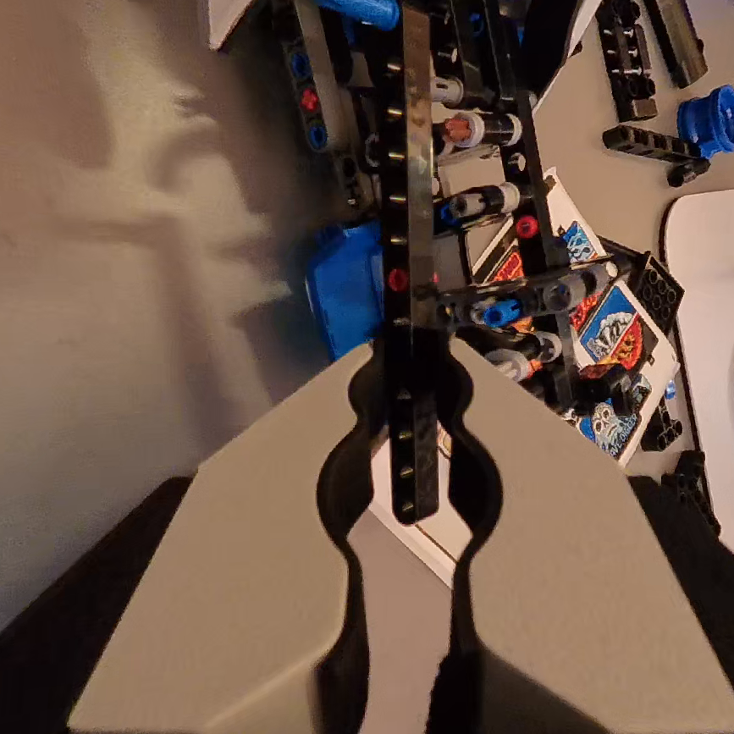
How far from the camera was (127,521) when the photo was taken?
3.45 inches

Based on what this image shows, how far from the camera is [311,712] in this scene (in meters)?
0.068

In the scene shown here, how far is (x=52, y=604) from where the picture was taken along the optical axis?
7.6 cm

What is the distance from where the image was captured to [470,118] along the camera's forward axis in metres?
0.161

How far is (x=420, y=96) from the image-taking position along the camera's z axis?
141 millimetres

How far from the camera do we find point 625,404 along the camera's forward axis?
24.8 centimetres

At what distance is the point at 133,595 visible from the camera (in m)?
0.077

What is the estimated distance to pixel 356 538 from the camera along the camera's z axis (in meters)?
0.191
